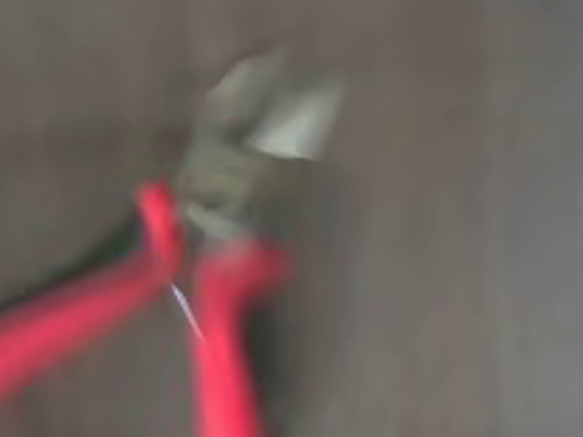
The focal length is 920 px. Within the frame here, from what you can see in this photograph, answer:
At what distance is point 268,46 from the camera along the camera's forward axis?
173 millimetres

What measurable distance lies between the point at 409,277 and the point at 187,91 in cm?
5.7

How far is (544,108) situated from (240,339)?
76 mm

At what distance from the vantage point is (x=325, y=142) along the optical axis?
177 mm

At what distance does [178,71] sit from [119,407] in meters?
0.065

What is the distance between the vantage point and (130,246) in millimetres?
172

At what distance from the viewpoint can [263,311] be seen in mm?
177

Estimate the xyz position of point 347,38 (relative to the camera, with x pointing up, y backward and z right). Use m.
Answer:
(0.034, -0.176, 0.011)

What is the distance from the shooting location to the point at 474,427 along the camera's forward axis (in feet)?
0.614

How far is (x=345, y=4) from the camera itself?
0.175 metres

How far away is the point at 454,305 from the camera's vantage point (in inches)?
7.26

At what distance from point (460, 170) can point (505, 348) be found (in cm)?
3.8

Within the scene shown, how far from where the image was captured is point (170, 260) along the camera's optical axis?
0.568 feet

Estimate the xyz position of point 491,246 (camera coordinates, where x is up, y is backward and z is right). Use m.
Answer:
(-0.006, -0.185, 0.040)

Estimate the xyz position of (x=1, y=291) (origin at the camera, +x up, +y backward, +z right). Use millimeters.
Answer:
(-14, -169, -54)

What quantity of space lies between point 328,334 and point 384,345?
12mm

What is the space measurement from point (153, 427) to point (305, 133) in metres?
0.064

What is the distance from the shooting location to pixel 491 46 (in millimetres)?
181
